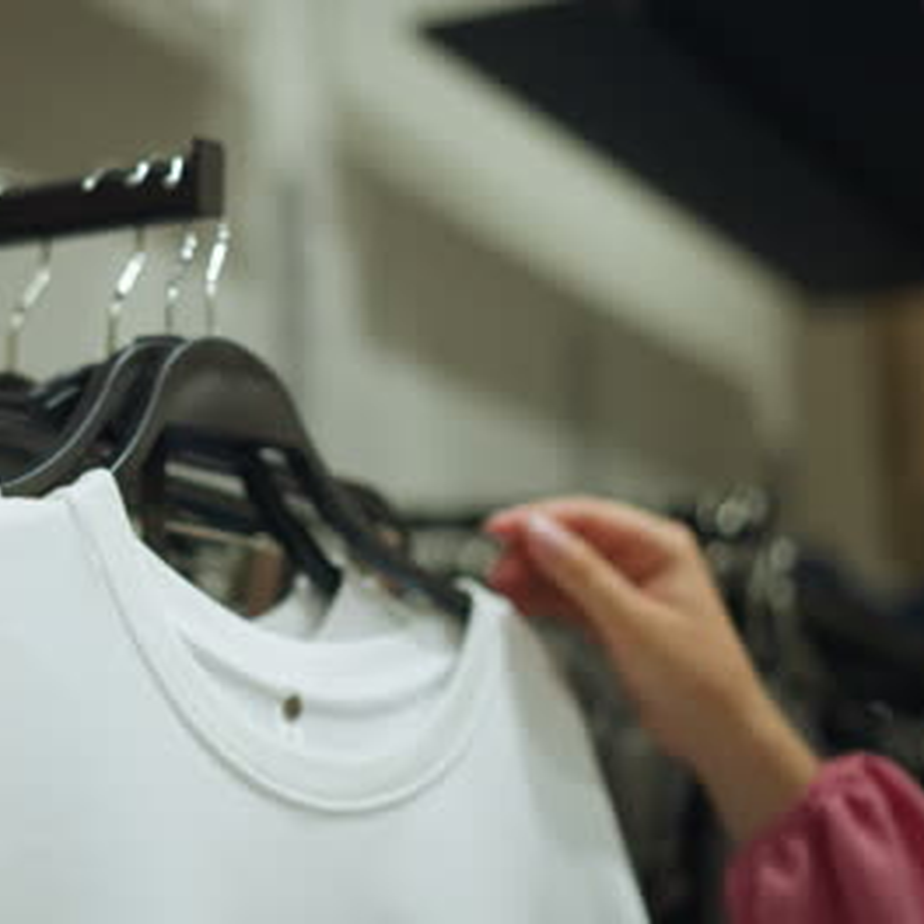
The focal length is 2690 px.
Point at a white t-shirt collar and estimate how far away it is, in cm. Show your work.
Location: (292, 666)
Edges: (54, 495), (463, 750)
Apparent size = √((463 − 54)² + (750 − 495)²) = 482 px
Actual size ≈ 22.2 cm
Distance = focal length × actual size ÷ apparent size = 2690 × 22.2 ÷ 482 = 123.9 cm
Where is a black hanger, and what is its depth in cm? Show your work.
Location: (250, 435)
Edges: (155, 383), (470, 603)
Apparent size = √((470 − 155)² + (603 − 383)²) = 384 px
Actual size ≈ 18.1 cm
Distance = focal length × actual size ÷ apparent size = 2690 × 18.1 ÷ 384 = 126.8 cm
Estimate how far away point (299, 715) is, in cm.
126.5
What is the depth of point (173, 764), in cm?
115.9
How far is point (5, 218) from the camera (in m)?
1.269
